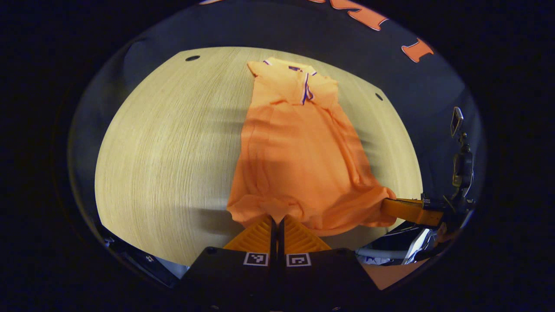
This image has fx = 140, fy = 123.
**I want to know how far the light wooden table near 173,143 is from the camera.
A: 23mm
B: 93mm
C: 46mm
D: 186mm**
D

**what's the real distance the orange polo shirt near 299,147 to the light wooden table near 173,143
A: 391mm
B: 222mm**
B

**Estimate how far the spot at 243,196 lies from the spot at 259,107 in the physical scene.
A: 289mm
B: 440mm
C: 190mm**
C

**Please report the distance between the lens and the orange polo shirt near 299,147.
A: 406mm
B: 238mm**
B

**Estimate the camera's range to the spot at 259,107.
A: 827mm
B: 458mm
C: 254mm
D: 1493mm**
C

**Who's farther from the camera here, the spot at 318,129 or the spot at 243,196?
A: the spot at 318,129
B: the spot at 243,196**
A

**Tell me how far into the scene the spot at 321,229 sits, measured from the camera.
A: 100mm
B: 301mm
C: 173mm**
C

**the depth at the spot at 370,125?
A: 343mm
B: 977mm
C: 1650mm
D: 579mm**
A

